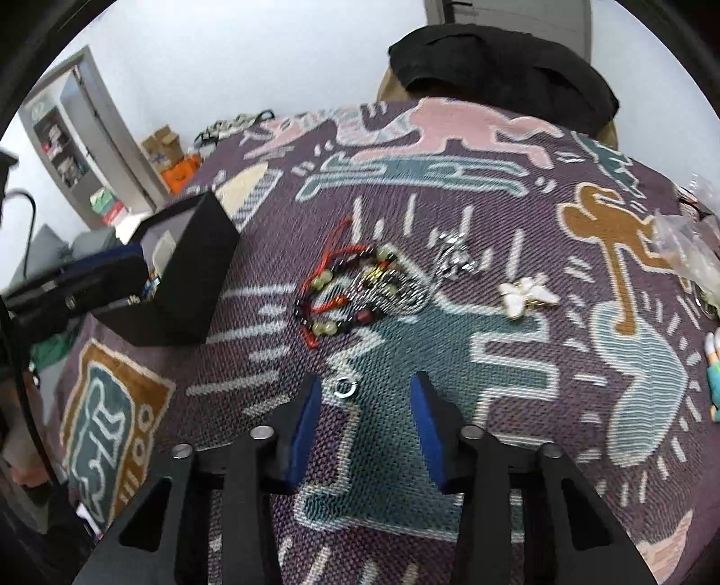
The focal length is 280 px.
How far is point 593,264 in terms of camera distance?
0.520 ft

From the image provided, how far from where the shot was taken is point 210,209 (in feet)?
0.627

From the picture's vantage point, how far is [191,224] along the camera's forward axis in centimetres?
16.9

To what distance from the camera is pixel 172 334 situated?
0.168 metres

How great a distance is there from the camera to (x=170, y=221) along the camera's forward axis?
21.3 cm

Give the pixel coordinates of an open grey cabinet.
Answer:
(76, 139)

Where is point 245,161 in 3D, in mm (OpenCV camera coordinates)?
(-180, -224, 347)

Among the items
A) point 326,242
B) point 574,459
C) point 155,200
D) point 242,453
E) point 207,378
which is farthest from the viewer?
point 155,200

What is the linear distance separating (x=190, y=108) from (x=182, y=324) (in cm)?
232.0

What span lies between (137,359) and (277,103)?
6.079 feet

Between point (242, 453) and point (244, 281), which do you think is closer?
point (242, 453)

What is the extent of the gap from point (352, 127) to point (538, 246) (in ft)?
0.986

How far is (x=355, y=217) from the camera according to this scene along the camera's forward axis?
0.729 ft

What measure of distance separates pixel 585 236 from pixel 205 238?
31.2cm

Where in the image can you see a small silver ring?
(345, 388)

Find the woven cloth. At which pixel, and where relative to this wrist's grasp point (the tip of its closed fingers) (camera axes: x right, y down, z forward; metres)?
(390, 457), offset (0.012, 0.037, -0.005)

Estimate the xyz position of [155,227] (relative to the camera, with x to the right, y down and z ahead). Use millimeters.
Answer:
(-215, -84, 215)

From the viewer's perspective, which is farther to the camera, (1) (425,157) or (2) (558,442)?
(1) (425,157)

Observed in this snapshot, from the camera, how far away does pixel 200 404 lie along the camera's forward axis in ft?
0.508

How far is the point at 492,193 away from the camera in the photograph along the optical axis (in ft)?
0.699
